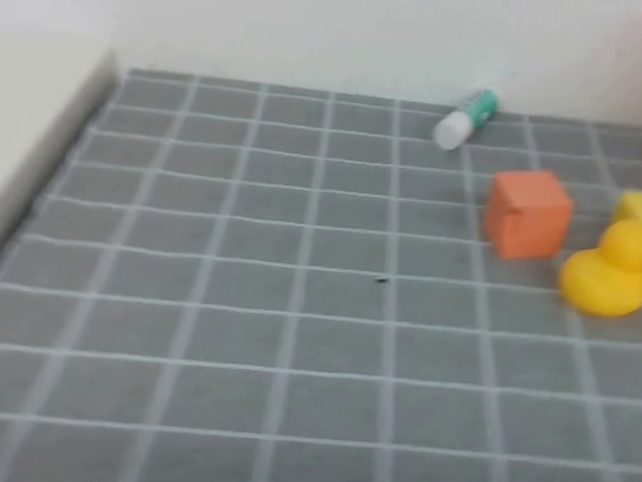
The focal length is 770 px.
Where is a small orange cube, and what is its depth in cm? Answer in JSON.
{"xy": [529, 209], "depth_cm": 42.7}
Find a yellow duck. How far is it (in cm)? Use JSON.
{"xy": [605, 280], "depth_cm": 40.8}
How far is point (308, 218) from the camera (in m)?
0.460
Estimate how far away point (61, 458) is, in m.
0.311
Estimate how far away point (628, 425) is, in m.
0.361
